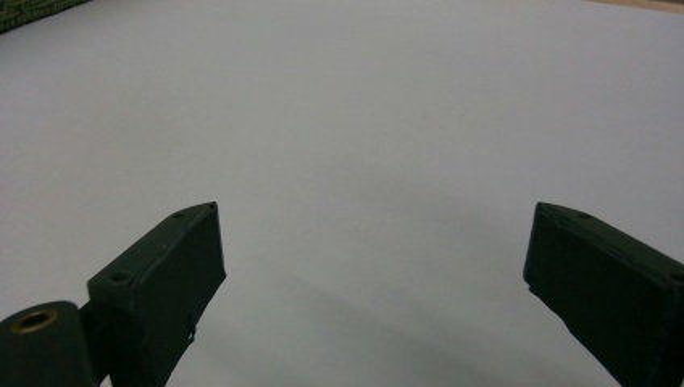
The distance between the lens and the surface at [263, 84] is 23.8 cm.
The straight-line distance between the surface at [623, 129] and the surface at [123, 149] is 28.3 cm.
Comparing the surface at [202, 100] and the surface at [215, 242], the more distant object is the surface at [202, 100].
